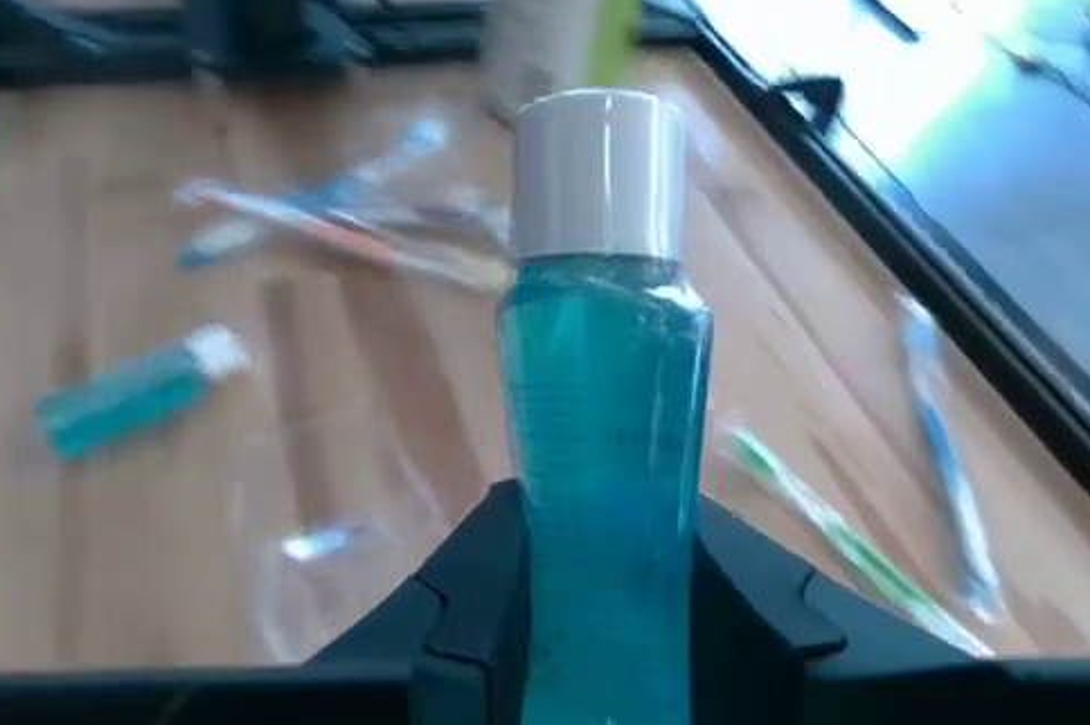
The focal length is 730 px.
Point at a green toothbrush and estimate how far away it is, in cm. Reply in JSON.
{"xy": [757, 460], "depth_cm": 37.4}
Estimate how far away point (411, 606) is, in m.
0.068
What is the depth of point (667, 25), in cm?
64.6
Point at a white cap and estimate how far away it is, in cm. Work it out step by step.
Pixel: (597, 203)
Edge pixels: (516, 173), (683, 173)
Span in pixels = 683 - 516 = 167 px
Physical span ≈ 2.1 cm
Distance from the camera = focal length · physical span / span in pixels = 730 · 2.1 / 167 = 9.2 cm
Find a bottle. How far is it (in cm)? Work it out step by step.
Pixel: (602, 327)
Edge pixels: (512, 439), (701, 439)
Span in pixels = 701 - 512 = 189 px
Physical span ≈ 2.3 cm
Distance from the camera = focal length · physical span / span in pixels = 730 · 2.3 / 189 = 8.9 cm
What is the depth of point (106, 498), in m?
0.324
